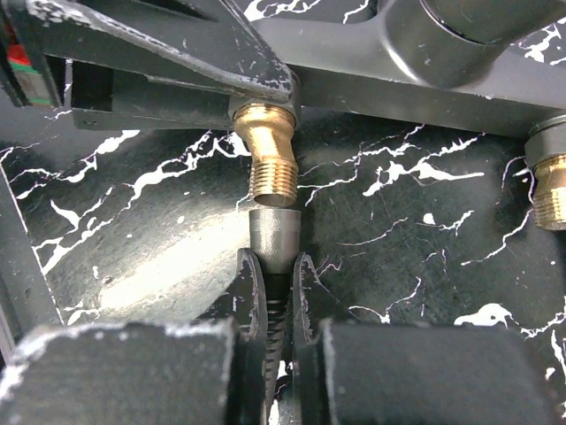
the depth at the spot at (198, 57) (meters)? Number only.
0.114
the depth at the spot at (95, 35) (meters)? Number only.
0.092
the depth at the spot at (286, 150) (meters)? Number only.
0.139
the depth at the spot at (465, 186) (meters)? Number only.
0.183
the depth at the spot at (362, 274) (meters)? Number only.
0.178
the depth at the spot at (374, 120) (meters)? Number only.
0.195
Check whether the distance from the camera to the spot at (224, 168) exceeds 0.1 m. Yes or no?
Yes
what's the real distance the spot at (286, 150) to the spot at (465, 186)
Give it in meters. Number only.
0.106
